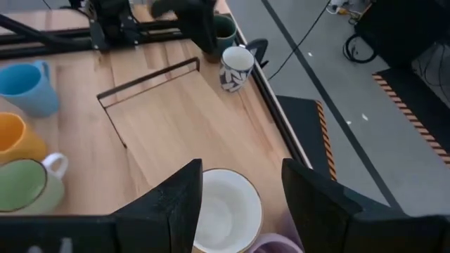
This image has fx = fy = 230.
Determine the physical width of the white-grey patterned mug @ (238, 60). Answer: 8.7 cm.
Estimate the distance between the camera and the green mug @ (223, 23). Answer: 64.3 cm.
